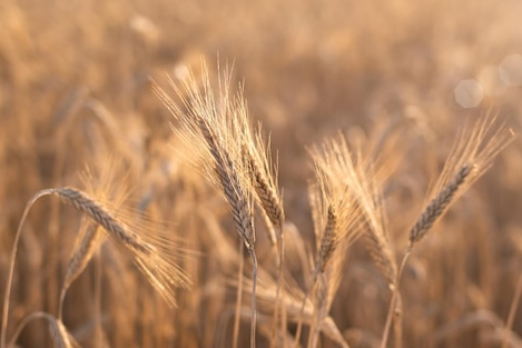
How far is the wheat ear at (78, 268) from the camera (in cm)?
93.2
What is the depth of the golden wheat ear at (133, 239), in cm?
87.3
